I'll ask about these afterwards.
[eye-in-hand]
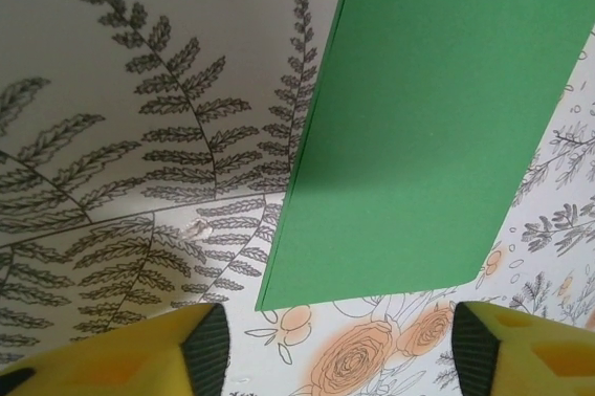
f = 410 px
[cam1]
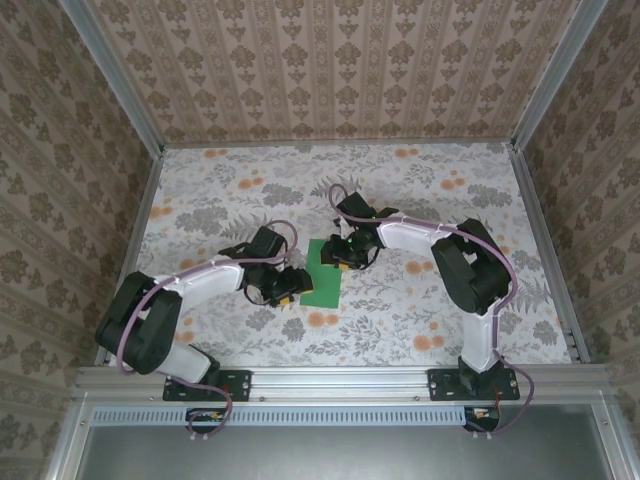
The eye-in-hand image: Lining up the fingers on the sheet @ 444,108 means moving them 3 centimeters to the right and 4 centimeters up.
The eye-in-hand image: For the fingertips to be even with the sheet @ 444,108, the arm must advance 5 centimeters.
